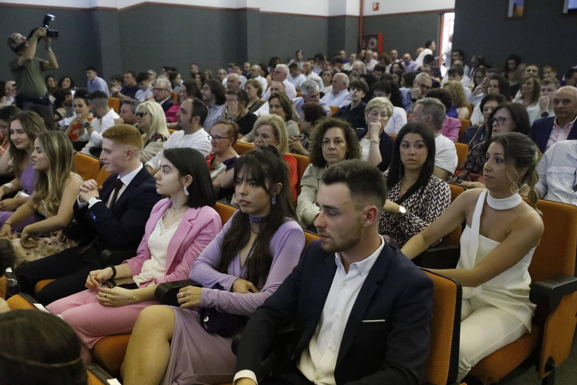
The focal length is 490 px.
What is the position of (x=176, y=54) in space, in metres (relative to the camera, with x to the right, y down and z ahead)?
(-2.90, -3.56, 12.67)

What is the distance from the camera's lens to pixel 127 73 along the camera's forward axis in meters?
9.70

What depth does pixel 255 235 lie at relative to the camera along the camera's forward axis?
2.02 metres

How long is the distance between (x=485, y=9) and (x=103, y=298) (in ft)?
29.3

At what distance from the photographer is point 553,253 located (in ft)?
6.77

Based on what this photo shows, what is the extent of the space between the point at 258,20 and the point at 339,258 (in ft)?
41.6

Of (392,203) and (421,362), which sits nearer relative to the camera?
(421,362)

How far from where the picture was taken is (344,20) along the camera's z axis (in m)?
15.0

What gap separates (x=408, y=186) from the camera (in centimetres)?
257

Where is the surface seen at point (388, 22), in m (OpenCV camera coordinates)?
(3.01, -5.08, 14.74)

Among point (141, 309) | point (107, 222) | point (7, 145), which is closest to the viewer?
point (141, 309)

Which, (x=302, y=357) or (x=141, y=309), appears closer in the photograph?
(x=302, y=357)

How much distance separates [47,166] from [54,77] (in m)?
9.01

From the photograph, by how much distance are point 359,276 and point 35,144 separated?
7.65 ft

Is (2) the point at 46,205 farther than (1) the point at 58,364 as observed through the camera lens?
Yes

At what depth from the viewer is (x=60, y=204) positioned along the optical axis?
2.86 m

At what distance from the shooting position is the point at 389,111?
13.9ft

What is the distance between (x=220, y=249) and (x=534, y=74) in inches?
206

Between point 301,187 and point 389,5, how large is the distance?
13093mm

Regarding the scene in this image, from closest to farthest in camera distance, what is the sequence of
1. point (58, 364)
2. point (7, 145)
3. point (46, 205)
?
point (58, 364) < point (46, 205) < point (7, 145)

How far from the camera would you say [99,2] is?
1069cm

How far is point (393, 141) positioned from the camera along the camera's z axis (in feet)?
12.6

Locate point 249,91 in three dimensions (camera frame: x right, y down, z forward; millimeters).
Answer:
(-486, -1266, 6156)
